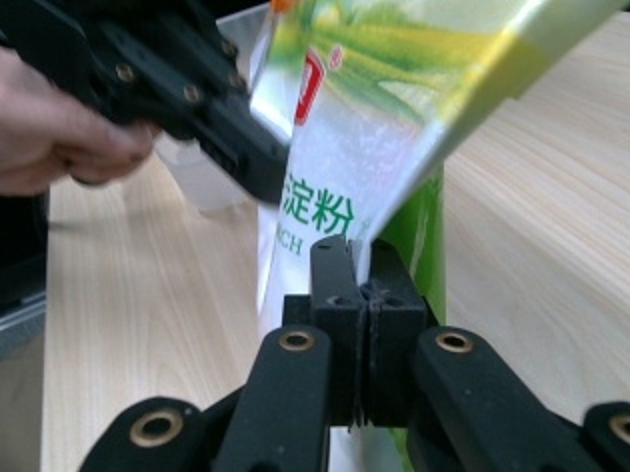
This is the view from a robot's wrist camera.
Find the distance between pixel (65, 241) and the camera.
34.2 centimetres.
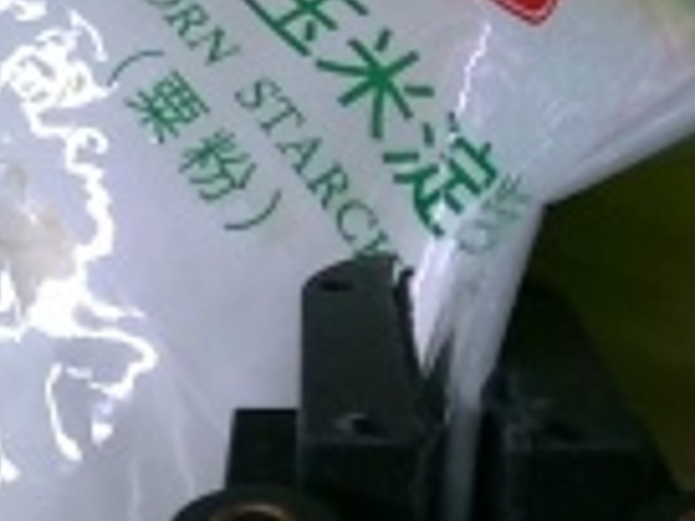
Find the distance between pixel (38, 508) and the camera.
8.3 centimetres.
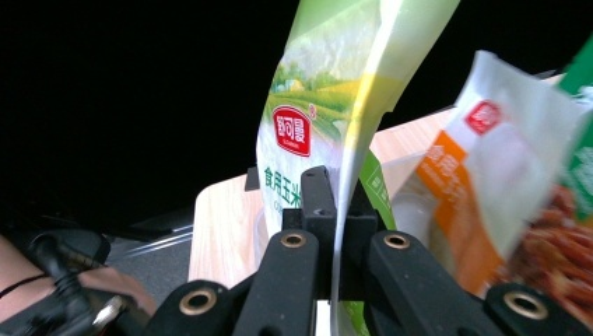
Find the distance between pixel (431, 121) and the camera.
42.7 centimetres.
